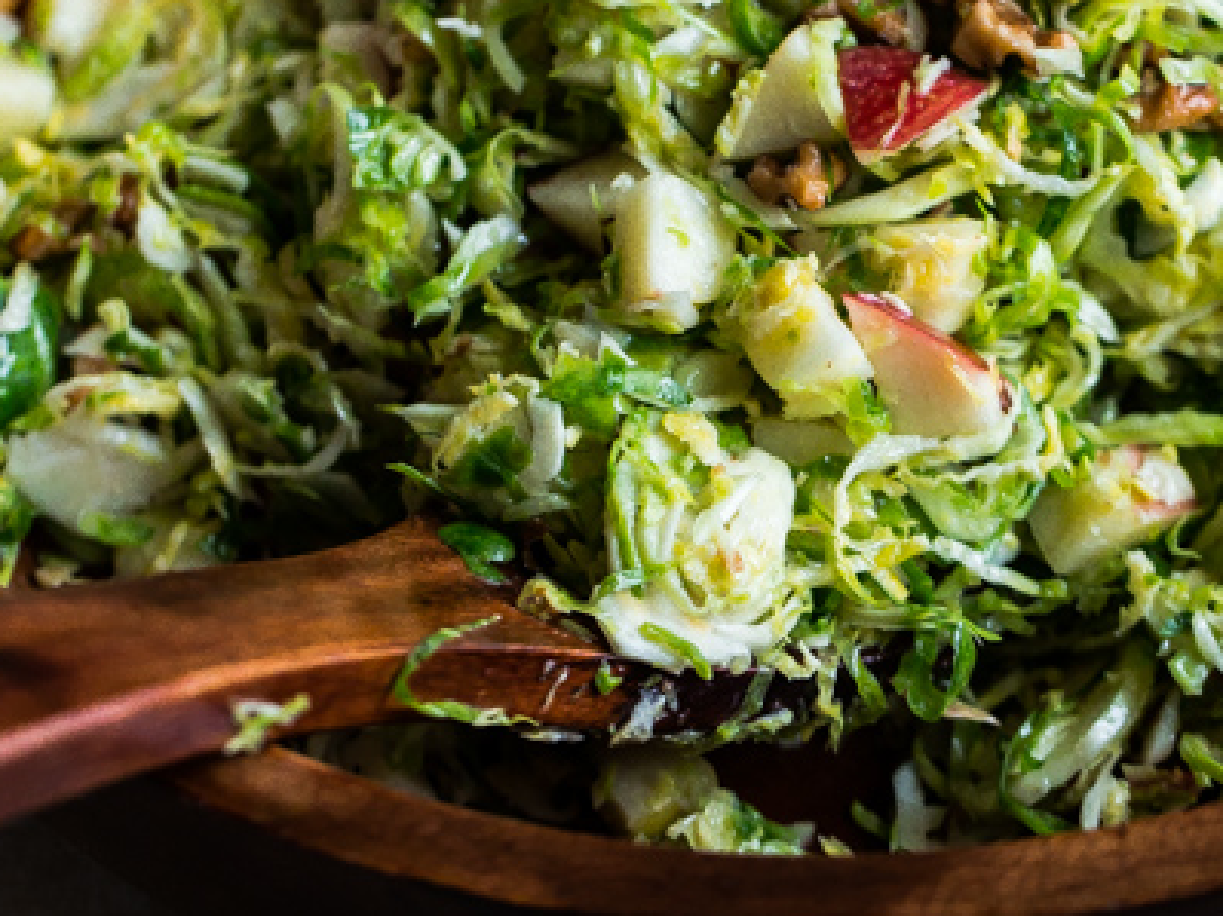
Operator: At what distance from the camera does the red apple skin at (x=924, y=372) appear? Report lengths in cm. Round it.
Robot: 38 cm
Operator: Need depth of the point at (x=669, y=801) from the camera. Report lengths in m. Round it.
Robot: 0.38 m
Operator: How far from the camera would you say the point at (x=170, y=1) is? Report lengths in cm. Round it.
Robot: 44 cm
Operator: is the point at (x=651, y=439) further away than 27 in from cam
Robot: no
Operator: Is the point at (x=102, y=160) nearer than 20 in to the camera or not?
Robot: yes
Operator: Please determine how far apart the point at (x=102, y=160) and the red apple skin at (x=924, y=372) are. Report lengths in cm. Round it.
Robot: 10 cm
